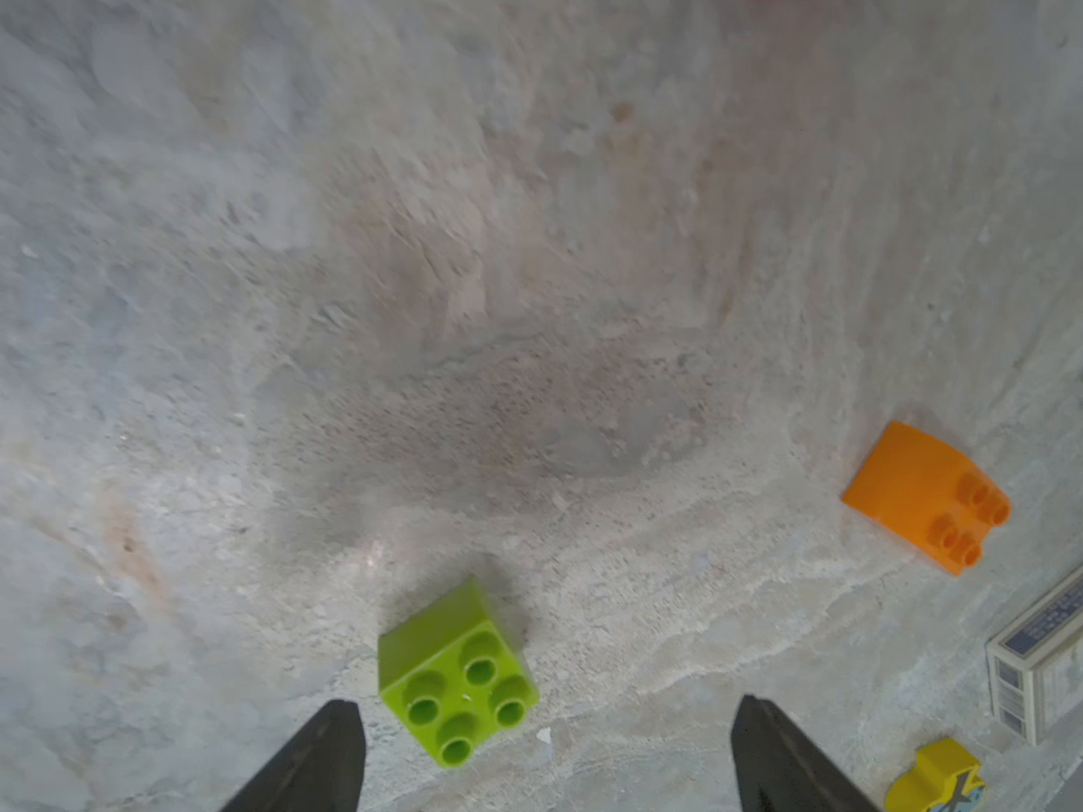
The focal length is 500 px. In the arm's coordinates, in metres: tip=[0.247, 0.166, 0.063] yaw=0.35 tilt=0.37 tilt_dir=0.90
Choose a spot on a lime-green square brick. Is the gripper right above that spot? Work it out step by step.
Lime-green square brick: pixel (455, 682)
Where the gripper would land: (491, 573)
Offset right in the image ≈ -0.013 m
Offset up in the image ≈ -0.016 m
Image right, in the arm's axes = (cos(yaw), sin(yaw)) = (cos(0.35), sin(0.35)) = (0.939, 0.343)
Image up, in the arm's axes = (-sin(yaw), cos(yaw)) = (-0.343, 0.939)
Move = offset right × image right + offset up × image up = -0.013 × (0.939, 0.343) + (-0.016) × (-0.343, 0.939) = (-0.007, -0.019) m
Target = tip + move = (0.247, 0.166) + (-0.007, -0.019) = (0.240, 0.147) m
Length of the move = √((-0.007)² + (-0.019)²) = 0.02025 m
Lined up (within 0.02 m)? 0.02025 ≥ 0.02, so no
